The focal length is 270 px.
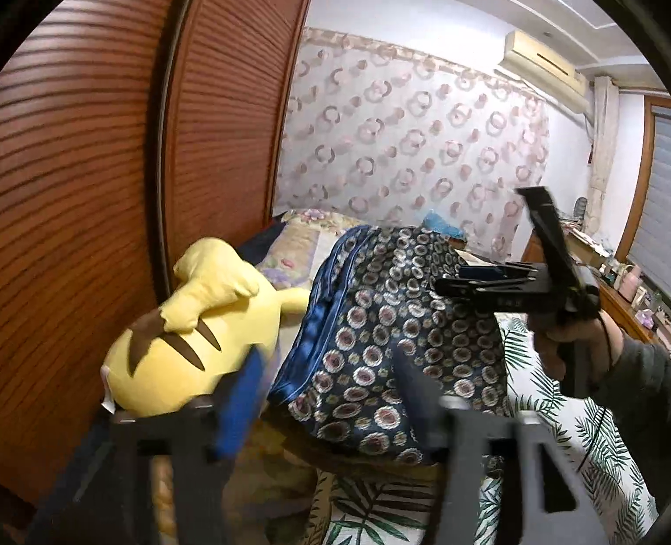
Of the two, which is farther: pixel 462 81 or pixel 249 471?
pixel 462 81

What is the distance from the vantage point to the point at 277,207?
216.0 centimetres

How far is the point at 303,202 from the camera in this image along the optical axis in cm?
210.7

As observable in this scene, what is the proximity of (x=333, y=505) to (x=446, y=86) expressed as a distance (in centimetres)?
227.1

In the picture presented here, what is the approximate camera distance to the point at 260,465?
0.341 m

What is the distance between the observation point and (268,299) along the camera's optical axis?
20.70 inches

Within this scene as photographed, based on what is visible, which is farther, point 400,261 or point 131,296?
point 131,296

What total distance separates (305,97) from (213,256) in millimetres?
1848

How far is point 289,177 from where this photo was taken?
80.40 inches

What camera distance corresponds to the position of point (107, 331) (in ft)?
1.316

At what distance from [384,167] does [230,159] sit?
1430 mm

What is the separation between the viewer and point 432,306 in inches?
8.99

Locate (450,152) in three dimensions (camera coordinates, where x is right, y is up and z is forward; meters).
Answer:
(0.877, 0.914, 1.783)

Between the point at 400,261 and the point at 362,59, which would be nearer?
the point at 400,261

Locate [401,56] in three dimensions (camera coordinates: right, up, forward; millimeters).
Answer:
(504, 1617, 1501)

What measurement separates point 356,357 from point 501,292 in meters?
0.132

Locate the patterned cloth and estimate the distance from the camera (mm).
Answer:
(390, 323), 210 mm

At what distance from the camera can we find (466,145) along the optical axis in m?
1.733
